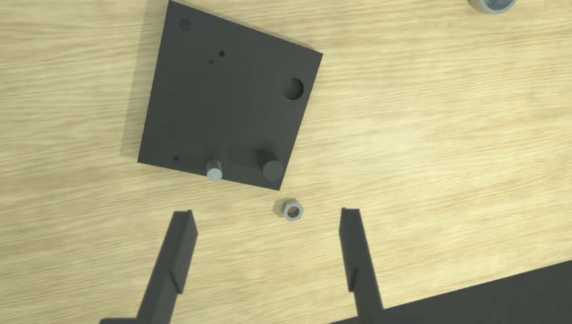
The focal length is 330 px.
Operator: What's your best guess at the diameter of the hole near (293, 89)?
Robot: 1 in
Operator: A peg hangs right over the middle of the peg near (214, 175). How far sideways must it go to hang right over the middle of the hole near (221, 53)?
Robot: 5 in
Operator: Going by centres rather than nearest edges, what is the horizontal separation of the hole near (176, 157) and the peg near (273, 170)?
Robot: 4 in
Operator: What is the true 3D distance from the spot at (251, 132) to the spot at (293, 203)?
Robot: 4 in
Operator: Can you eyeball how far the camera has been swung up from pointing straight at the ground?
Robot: 23°
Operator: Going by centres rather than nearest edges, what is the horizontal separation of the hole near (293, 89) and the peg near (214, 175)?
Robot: 5 in
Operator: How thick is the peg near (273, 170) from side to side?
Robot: 1 in
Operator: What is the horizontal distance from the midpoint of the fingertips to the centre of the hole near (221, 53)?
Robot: 3 in
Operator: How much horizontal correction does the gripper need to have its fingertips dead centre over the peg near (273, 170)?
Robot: 3 in
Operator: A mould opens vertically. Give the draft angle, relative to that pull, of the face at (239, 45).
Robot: 90°
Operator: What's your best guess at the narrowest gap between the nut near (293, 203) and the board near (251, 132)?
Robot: 1 in
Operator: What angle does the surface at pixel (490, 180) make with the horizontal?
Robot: 0°
